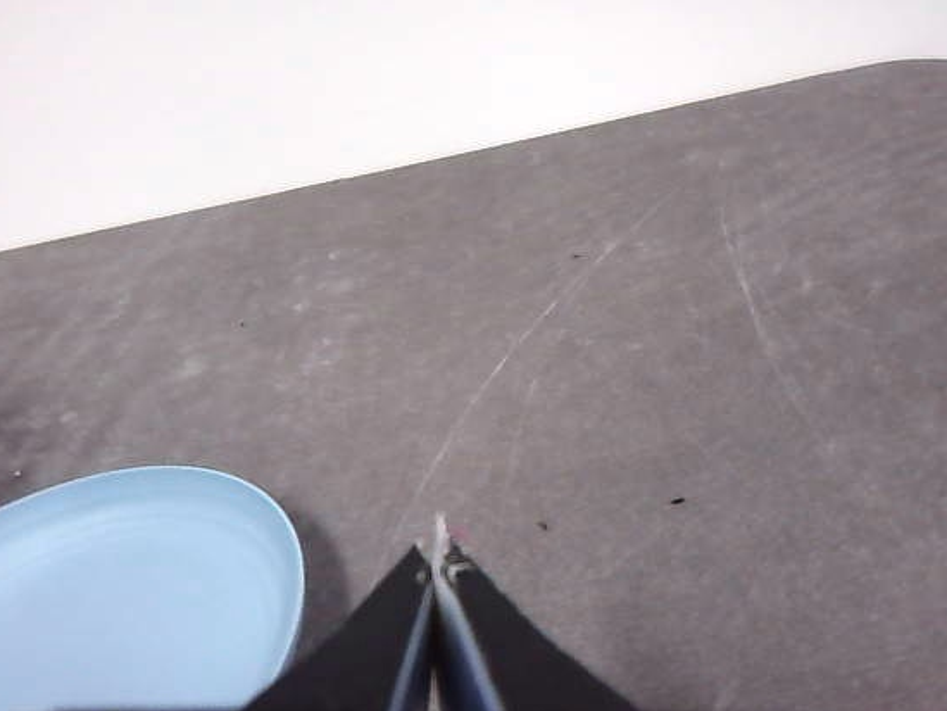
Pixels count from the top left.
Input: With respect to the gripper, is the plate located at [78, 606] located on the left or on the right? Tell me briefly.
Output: Left, no doubt.
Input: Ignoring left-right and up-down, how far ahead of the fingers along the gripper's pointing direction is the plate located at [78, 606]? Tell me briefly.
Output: Approx. 15.0 cm.
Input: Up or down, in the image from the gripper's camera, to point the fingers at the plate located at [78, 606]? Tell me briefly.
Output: Should be down.
